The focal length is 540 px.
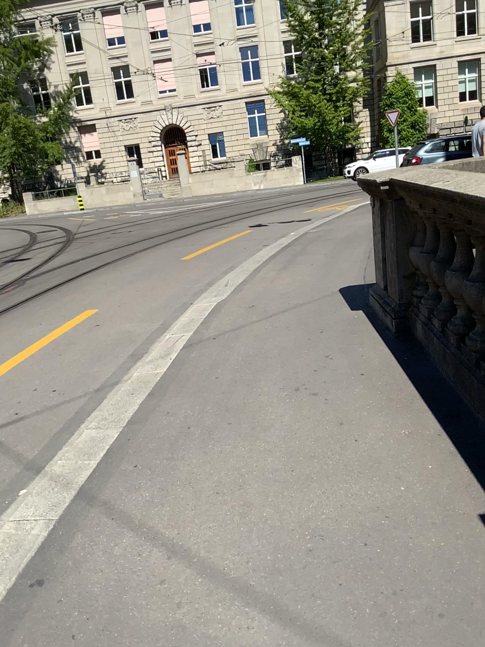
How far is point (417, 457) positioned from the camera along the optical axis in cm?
231

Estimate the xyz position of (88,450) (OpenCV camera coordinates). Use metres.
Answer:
(-0.80, 0.66, 2.79)

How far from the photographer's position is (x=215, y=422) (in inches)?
114

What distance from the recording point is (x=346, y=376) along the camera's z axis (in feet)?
10.6

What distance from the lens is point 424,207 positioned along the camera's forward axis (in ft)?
9.63

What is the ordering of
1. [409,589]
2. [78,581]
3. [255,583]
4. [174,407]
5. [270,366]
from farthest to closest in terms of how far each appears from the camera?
[270,366], [174,407], [78,581], [255,583], [409,589]

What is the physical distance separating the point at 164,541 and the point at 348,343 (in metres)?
2.10

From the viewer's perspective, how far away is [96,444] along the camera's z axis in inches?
111

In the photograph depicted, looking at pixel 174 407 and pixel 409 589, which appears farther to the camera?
pixel 174 407

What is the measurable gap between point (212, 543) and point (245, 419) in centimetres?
94

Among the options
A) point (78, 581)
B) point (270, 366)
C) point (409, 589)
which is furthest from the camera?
point (270, 366)

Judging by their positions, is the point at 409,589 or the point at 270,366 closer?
the point at 409,589

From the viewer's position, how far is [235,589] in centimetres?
176

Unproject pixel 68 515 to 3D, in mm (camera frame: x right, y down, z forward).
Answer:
(-745, 824, 2287)

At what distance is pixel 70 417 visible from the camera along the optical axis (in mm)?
3467

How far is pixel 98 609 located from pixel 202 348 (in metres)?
2.33

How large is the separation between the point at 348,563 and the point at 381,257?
2520 millimetres

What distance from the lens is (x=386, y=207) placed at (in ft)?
11.8

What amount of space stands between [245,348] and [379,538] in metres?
2.11

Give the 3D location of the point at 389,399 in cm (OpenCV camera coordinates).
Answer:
(78, 42, 289)

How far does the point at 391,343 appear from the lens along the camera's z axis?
367 cm

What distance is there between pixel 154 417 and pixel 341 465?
3.83ft

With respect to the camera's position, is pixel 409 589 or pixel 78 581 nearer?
pixel 409 589
